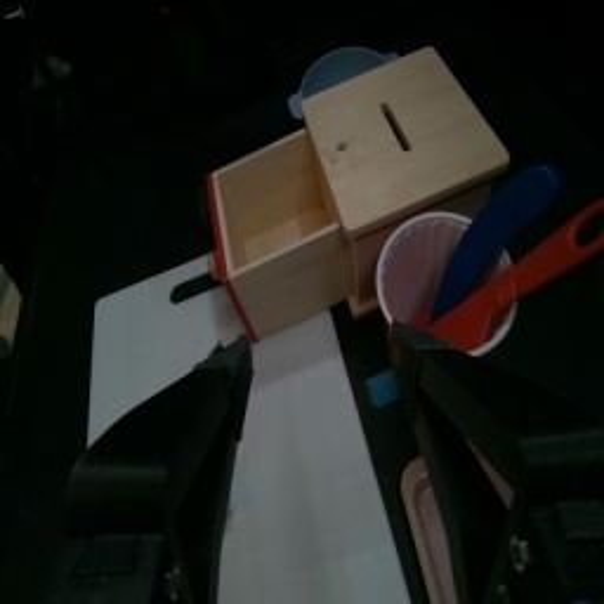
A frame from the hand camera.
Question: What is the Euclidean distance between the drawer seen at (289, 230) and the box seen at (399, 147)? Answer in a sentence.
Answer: A straight line from the drawer seen at (289, 230) to the box seen at (399, 147) would be 6.6 inches long.

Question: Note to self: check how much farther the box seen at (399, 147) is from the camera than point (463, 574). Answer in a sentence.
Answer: Taking point (463, 574) as the reference, the box seen at (399, 147) is farther away by 9.5 inches.

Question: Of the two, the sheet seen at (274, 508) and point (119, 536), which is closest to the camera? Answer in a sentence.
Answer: Weighing the sheet seen at (274, 508) against point (119, 536) for camera distance, the nearer is point (119, 536).

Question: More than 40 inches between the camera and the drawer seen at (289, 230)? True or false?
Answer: false

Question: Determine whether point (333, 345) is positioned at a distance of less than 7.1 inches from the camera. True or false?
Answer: false

